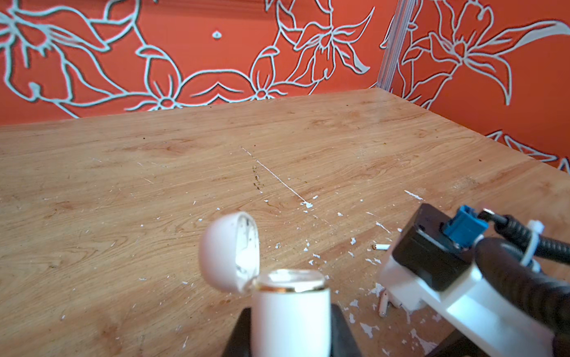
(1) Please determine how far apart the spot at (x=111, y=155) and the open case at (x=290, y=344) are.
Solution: about 17.7 inches
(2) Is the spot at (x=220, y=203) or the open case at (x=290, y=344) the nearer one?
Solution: the open case at (x=290, y=344)
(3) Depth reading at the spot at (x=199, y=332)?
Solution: about 9.4 inches
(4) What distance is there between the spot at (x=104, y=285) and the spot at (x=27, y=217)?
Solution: about 5.6 inches
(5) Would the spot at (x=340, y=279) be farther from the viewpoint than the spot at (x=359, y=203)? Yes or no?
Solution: no
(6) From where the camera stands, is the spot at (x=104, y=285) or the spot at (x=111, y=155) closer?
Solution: the spot at (x=104, y=285)
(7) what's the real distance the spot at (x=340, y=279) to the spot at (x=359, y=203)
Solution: about 5.2 inches
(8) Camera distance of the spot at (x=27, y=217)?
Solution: about 12.4 inches
